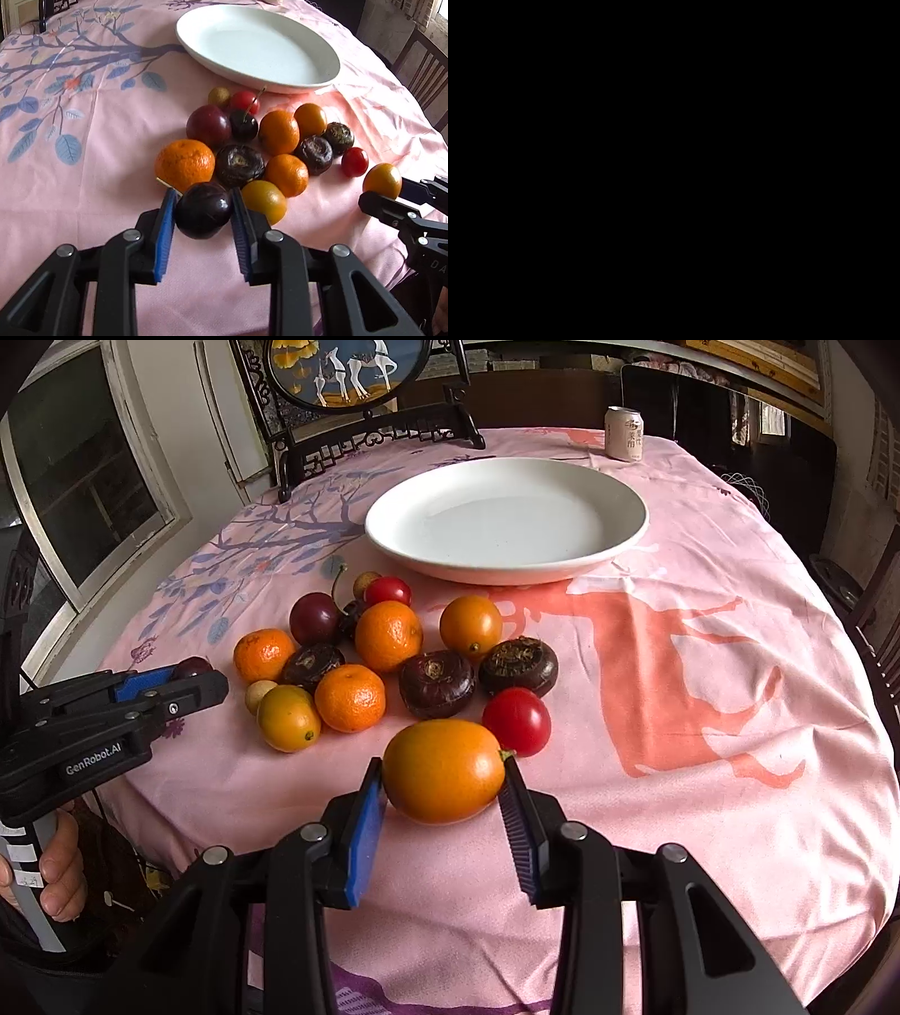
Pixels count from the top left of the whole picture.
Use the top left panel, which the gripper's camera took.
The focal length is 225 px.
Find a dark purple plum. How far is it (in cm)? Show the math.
Position in the image: (204, 209)
Opposite edges: (181, 232), (224, 188)
Span in pixels = √((224 - 181)² + (232 - 188)²) = 62 px
Actual span ≈ 3.1 cm
Depth = focal length · actual span / span in pixels = 225 · 3.1 / 62 = 11.2 cm
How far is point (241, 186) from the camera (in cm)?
16.8
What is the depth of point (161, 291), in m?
0.121
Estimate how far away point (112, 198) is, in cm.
16.6
